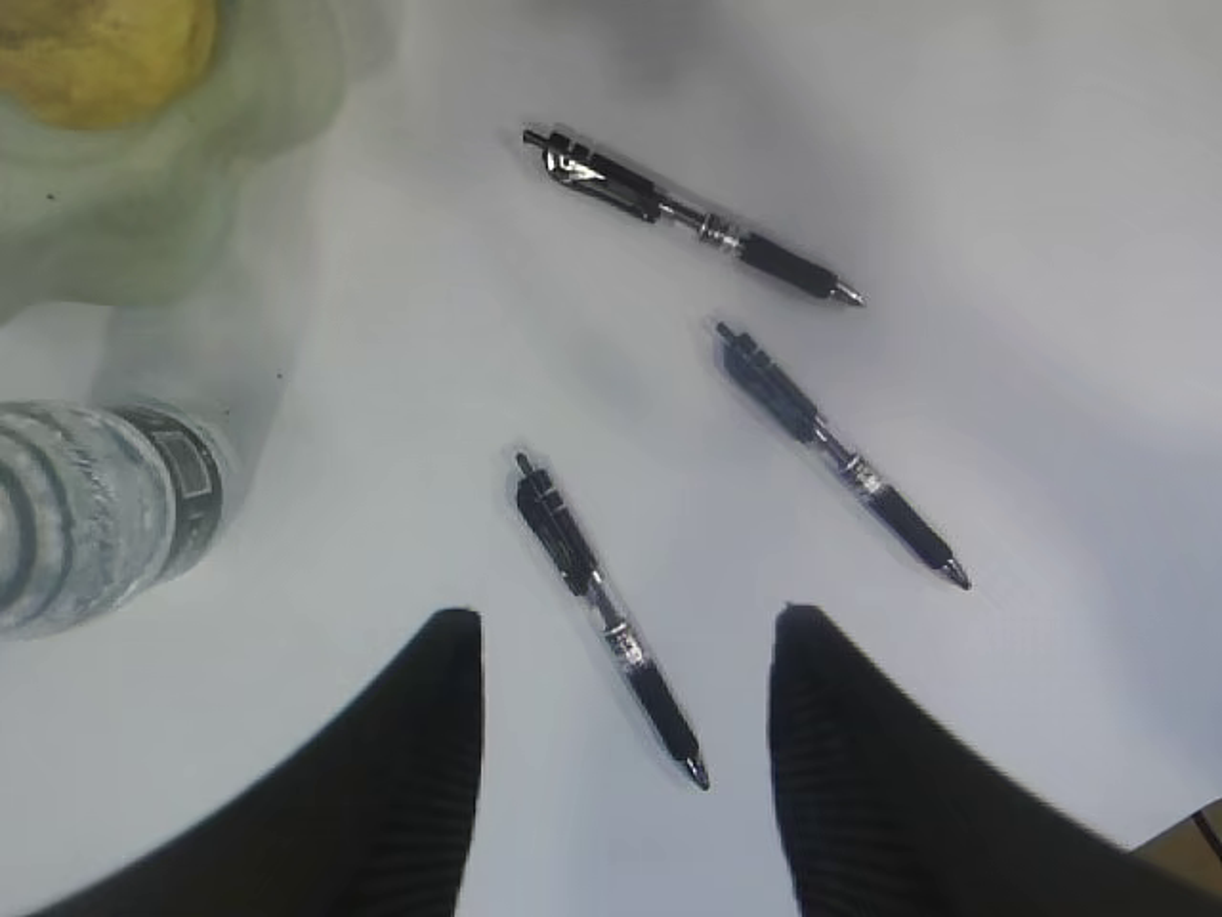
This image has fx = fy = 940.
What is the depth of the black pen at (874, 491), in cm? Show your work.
Actual size ≈ 14.4 cm
Opposite edges: (724, 341), (970, 587)
Size in pixels = √((970 - 724)² + (587 - 341)²) = 348 px
Depth = focal length × actual size / size in pixels = 940 × 14.4 / 348 = 38.9 cm
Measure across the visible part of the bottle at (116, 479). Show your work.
Actual size ≈ 5.5 cm
Opposite edges: (116, 409), (116, 606)
Size in pixels = 606 - 409 = 197 px
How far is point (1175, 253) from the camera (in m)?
0.402
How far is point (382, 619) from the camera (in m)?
0.349
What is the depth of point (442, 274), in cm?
35.1
